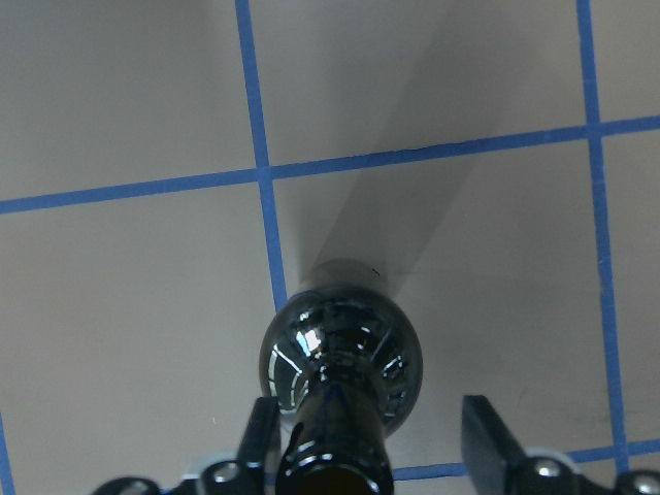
From this vantage point, how far off is the spot at pixel 224,125, in mm?
roughly 351 mm
The spot at pixel 224,125 is how far from the spot at pixel 47,437, in mm?
roughly 282 mm
What distance is the spot at pixel 387,220 from the camera at, in mm?
roughly 352 mm
I need the actual distance from the spot at pixel 235,375 to the spot at pixel 271,167, not the on-screen one. (Unit: mm)
roughly 161 mm
Estimate the distance that separates the spot at pixel 509,137 and the spot at pixel 333,61. (Unit: mm)
roughly 139 mm
What is the distance between the camera and the spot at pixel 271,167, in mm?
roughly 352 mm
The spot at pixel 47,437 — depth, in mm?
roughly 375 mm
Guess how far the spot at pixel 235,375 is from the lens. (Unit: mm)
roughly 366 mm
